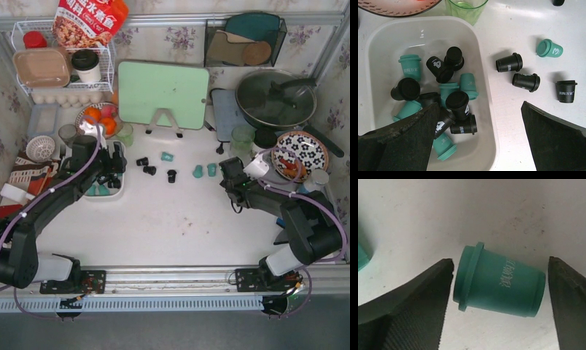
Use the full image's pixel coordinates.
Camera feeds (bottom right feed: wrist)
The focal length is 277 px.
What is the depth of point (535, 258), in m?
0.154
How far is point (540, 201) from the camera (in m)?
0.149
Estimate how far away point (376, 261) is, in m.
0.180
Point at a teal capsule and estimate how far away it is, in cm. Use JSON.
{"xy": [499, 282], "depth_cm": 13.0}
